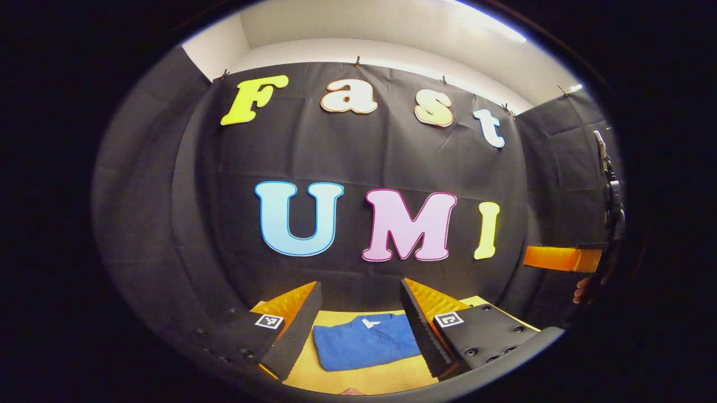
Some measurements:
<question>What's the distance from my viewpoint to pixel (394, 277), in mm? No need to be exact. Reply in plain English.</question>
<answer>Pixel (394, 277) is at a depth of 627 mm.</answer>
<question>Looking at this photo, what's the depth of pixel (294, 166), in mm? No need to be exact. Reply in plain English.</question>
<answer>Along the camera's viewing axis, pixel (294, 166) is 579 mm out.</answer>
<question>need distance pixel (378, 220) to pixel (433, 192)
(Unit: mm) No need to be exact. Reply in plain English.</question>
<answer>The Euclidean distance from pixel (378, 220) to pixel (433, 192) measures 233 mm.</answer>
